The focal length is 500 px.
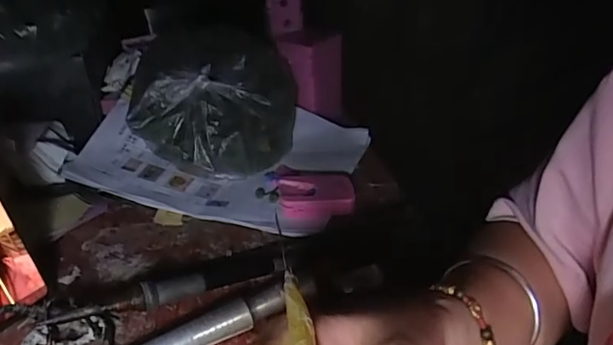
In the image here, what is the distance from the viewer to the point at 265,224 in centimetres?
46.9

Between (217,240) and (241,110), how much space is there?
13.7cm

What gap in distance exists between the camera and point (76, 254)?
0.438m

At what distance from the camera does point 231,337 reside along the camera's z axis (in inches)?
13.85

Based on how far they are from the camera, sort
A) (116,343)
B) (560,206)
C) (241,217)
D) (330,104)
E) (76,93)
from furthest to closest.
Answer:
(330,104), (76,93), (241,217), (116,343), (560,206)

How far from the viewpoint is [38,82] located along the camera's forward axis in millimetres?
508

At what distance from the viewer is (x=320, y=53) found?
1.925 ft

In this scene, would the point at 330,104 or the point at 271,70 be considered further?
the point at 330,104

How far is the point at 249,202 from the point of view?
0.499 m

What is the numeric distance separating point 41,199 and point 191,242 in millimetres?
187

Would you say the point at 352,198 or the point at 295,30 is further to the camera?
the point at 295,30

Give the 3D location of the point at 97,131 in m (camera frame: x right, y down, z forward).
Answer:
(-0.244, -0.048, 0.555)

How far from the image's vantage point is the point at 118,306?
335 mm

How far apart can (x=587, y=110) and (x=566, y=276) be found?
0.350 ft

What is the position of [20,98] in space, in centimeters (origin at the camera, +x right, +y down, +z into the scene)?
(-31.2, -8.2, 51.4)

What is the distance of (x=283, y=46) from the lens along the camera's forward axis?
55.4cm

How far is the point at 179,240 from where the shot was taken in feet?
1.487

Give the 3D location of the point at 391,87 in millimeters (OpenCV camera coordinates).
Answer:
(103, -105, 652)

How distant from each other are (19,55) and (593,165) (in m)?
0.499

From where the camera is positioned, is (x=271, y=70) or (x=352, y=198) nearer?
(x=352, y=198)

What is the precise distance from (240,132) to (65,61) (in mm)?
206

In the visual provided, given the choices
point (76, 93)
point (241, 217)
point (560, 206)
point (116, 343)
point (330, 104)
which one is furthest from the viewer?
point (330, 104)

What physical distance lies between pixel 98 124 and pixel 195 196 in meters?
0.162
